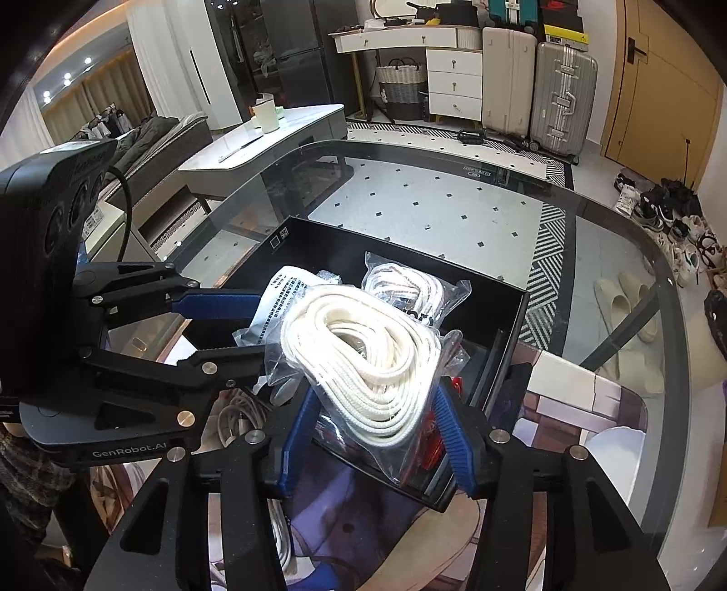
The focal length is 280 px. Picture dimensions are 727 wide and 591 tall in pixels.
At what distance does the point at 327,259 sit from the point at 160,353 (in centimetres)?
21.6

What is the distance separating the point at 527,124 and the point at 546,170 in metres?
0.351

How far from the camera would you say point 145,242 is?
508mm

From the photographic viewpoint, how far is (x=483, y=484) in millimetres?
59

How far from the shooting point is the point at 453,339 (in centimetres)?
12.9

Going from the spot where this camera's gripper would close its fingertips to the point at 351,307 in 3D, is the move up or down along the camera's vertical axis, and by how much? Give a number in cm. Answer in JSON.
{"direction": "up", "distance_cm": 4.0}

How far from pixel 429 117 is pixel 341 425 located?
1.986 metres

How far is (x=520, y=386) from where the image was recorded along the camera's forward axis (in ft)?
0.411

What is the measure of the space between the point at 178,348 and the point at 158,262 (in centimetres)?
12.3

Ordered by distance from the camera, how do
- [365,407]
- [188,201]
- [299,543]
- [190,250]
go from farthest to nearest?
[188,201]
[190,250]
[299,543]
[365,407]

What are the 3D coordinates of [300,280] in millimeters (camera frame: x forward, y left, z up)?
(159, 45, 20)

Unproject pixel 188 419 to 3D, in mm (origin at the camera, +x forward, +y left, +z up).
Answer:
(84, 73, -40)

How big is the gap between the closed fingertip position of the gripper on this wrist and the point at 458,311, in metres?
0.077

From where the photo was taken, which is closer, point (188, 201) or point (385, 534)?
point (385, 534)

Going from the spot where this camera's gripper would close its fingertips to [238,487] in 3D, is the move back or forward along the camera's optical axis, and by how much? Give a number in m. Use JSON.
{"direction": "back", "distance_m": 0.078}

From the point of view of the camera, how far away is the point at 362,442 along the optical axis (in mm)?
104

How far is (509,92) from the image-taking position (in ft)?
3.448

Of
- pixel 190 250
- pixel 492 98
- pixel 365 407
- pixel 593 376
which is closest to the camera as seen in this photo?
pixel 365 407

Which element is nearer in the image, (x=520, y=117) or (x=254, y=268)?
(x=254, y=268)

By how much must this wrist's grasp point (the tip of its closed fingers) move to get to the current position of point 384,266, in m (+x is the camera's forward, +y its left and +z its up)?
(0.037, -0.004, 0.066)

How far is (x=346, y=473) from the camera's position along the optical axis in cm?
16.0

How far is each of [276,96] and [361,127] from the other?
980 mm

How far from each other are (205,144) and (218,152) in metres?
0.798

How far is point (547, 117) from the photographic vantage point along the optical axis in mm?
1034

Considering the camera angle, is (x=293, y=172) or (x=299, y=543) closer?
(x=299, y=543)

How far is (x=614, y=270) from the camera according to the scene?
280mm

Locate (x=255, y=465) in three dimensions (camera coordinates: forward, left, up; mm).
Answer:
(63, 33, -41)
